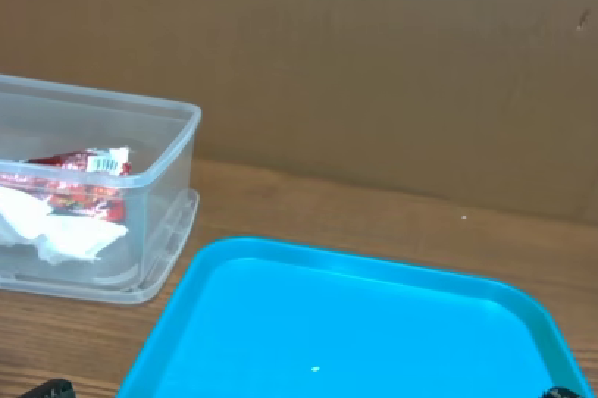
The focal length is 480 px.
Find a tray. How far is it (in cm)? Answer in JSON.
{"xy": [343, 375], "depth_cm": 32.7}
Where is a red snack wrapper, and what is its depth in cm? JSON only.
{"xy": [78, 199], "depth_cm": 31.9}
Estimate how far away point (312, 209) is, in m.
0.535
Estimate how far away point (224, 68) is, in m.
0.554
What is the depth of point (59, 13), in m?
0.537
